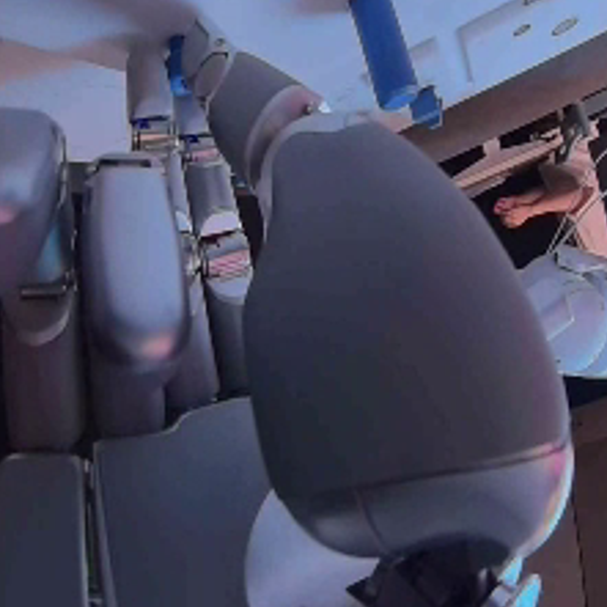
Work out which of the point at (50, 61) and the point at (512, 72) is closer to the camera. Reply in plain English.
I'd say the point at (50, 61).
Find a small blue peg and give the pixel.
(380, 39)
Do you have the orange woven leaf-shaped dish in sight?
no
